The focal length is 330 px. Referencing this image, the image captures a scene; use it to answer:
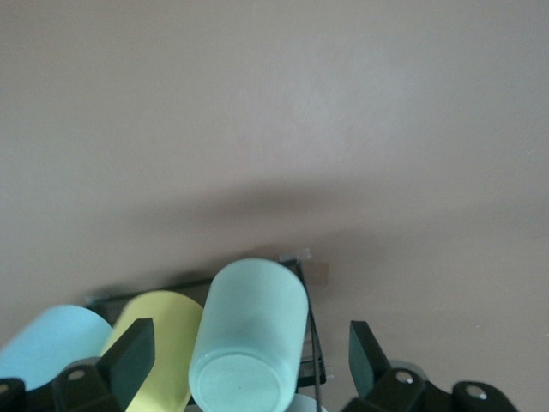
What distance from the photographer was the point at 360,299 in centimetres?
33.2

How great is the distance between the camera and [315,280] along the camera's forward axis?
331 millimetres

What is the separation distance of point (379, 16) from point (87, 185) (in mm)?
317

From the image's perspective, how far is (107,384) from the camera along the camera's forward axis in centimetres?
11.0

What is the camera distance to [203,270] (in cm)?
33.6

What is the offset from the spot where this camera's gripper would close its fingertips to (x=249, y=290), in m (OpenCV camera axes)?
(-0.007, -0.005, 0.056)

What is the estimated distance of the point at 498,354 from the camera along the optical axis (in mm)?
335

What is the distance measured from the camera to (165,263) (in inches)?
13.24

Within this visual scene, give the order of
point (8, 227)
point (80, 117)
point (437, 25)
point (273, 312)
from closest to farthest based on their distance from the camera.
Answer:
point (273, 312) < point (437, 25) < point (80, 117) < point (8, 227)

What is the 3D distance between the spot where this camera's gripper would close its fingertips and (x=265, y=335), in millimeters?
32

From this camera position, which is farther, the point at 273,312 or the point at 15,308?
the point at 15,308

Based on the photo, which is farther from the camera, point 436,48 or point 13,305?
point 13,305

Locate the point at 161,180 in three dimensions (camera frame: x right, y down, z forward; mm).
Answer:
(-112, -26, 322)

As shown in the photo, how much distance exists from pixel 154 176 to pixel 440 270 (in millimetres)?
294

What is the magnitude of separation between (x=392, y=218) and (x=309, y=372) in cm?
18.0

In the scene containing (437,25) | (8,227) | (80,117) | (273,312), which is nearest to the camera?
(273,312)

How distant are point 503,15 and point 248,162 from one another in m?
0.256

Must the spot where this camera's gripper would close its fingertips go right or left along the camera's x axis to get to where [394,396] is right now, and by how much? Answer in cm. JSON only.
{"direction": "right", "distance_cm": 4.5}

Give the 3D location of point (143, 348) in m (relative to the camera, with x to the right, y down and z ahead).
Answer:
(-0.056, 0.059, 0.138)

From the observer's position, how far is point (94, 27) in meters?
0.302

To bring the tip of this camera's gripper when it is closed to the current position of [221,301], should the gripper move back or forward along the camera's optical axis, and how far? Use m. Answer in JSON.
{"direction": "forward", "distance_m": 0.053}

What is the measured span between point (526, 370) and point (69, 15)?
0.562m

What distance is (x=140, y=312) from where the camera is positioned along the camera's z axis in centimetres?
24.7

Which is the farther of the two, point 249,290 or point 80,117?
point 80,117

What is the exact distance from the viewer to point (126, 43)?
303 millimetres

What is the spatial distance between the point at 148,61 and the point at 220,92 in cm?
7.2

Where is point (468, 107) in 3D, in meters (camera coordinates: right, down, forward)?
(0.174, -0.090, 0.298)
